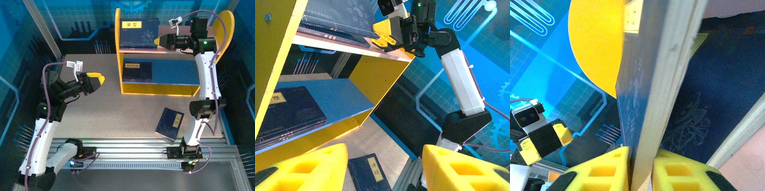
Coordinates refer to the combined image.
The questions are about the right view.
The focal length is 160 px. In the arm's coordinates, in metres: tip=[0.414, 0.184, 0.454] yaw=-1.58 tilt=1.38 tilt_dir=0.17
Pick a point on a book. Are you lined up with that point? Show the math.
Book: pixel (649, 99)
Where the gripper would land, going straight down: (640, 154)
Gap right in the image ≈ 0.034 m
Gap up in the image ≈ -0.001 m
Image right, in the arm's axes = (cos(yaw), sin(yaw)) = (cos(-1.58), sin(-1.58)) = (-0.009, -1.000)
Image up, in the arm's axes = (-sin(yaw), cos(yaw)) = (1.000, -0.009)
Move = gap right × image right + gap up × image up = 0.034 × (-0.009, -1.000) + (-0.001) × (1.000, -0.009) = (-0.001, -0.034) m
New position = tip + move = (0.414, 0.184) + (-0.001, -0.034) = (0.413, 0.150) m
Length of the move = √((-0.001)² + (-0.034)²) = 0.034 m
Lined up (within 0.02 m)? 0.034 ≥ 0.02, so no
